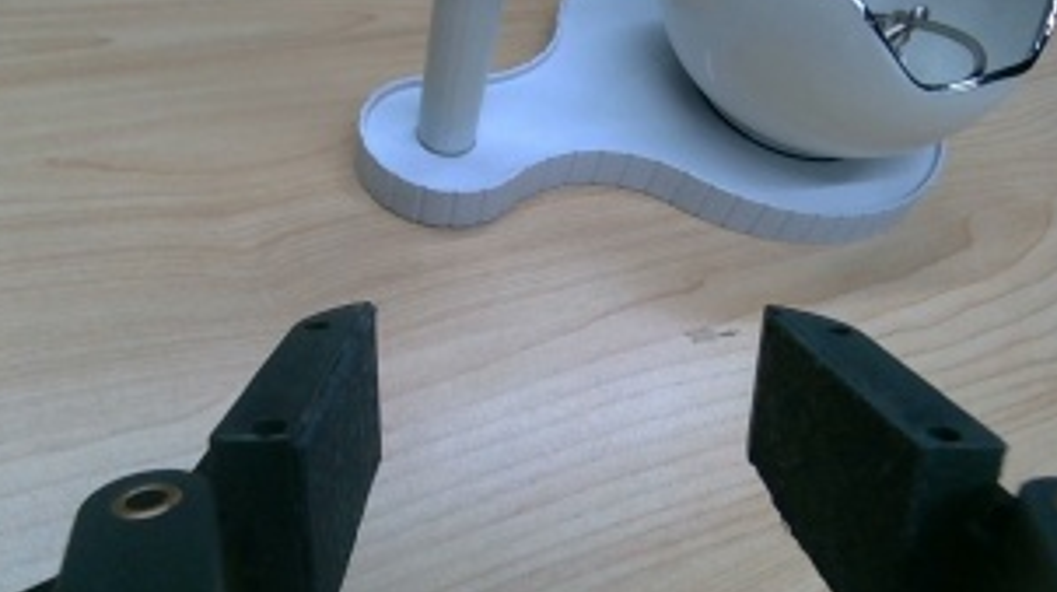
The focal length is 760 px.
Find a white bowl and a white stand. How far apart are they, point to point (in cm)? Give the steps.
White bowl: at (862, 12), depth ≈ 21.3 cm
White stand: at (600, 117), depth ≈ 27.5 cm
Offset in the image plane ≈ 6.7 cm
Depth offset = 27.5 - 21.3 = 6.2 cm
Straight-line distance = √(offset in the image plane² + depth offset²) = √(6.7² + 6.2²) = 9.1 cm
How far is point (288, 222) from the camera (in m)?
0.237
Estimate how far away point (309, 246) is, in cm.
23.4
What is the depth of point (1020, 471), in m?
0.241
